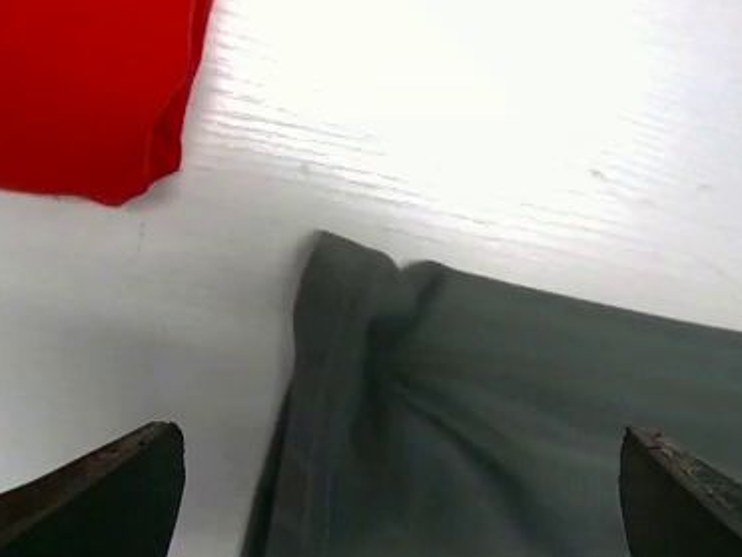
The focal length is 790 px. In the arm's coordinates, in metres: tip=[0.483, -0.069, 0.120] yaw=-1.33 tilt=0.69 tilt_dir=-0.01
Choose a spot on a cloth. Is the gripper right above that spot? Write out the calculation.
Cloth: at (4, 26)
Spot straight below the gripper: (347, 341)
Error right in the picture ≈ -0.079 m
Error up in the picture ≈ 0.083 m
Picture right, in the arm's axes = (cos(yaw), sin(yaw)) = (cos(-1.33), sin(-1.33)) = (0.238, -0.971)
Picture up, in the arm's axes = (-sin(yaw), cos(yaw)) = (0.971, 0.238)
Move = error right × picture right + error up × picture up = -0.079 × (0.238, -0.971) + 0.083 × (0.971, 0.238) = (0.062, 0.096) m
Goal = tip + move = (0.483, -0.069) + (0.062, 0.096) = (0.545, 0.027) m
Distance to move = √(0.062² + 0.096²) = 0.114 m
Lined up (within 0.02 m)? 0.114 ≥ 0.02, so no
